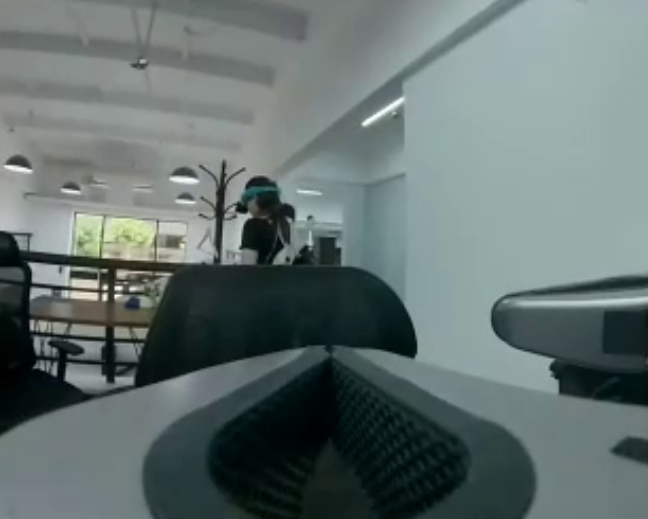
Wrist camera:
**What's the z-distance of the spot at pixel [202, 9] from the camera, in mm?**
I'd say 2464 mm.

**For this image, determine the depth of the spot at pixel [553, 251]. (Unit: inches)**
35.3 in from the camera.

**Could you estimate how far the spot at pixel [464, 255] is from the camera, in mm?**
Looks like 1252 mm.

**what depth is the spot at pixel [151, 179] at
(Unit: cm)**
522.1 cm, roughly.

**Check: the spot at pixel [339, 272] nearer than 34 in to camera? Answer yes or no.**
yes

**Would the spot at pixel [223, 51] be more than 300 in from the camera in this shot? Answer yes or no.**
no

